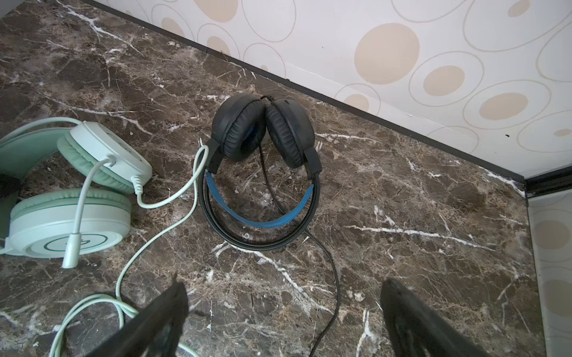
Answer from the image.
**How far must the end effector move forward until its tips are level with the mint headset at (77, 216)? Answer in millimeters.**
About 107 mm.

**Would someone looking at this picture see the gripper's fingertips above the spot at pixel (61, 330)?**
Yes.

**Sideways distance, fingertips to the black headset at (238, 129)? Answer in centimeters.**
Left by 6.0 cm.

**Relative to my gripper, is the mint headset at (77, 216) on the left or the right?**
Left.

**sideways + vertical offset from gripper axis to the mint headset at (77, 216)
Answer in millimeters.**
Left by 212 mm / down by 40 mm.

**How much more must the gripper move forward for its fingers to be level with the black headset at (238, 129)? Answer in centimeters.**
About 20.7 cm.

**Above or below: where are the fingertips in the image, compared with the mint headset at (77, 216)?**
Below.

